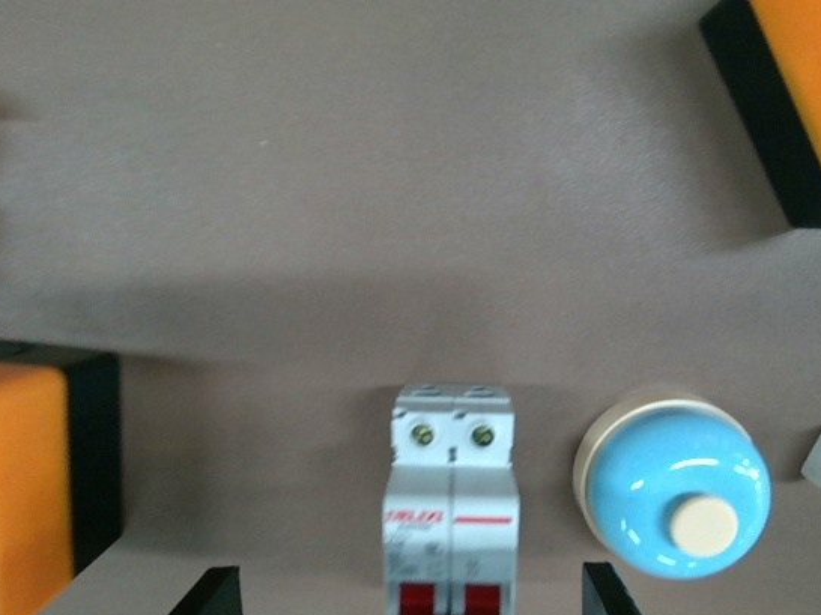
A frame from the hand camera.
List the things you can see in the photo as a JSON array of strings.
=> ["white circuit breaker with red switches", "round light blue object with a cream knob and rim", "orange and black object at the left edge", "orange and black object at the top right corner", "pale object partly visible at the right edge", "two dark gripper tips at the bottom edge"]
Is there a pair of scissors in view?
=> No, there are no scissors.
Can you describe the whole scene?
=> A few objects rest on a plain grey-brown surface, with a white two-pole circuit breaker near the bottom and a glossy light blue round object with a cream knob to its right. Orange and black objects are cut off at the left edge and the top right corner, and a pale object just shows at the right edge. Two dark gripper tips poke in from the bottom.
The circuit breaker at (450, 519) is the target. How far do I shift sideways and vertically to align?
=> 1.1 centimetres to the right; 1.9 centimetres up.
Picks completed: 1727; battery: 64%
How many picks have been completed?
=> 1727 picks have been completed.
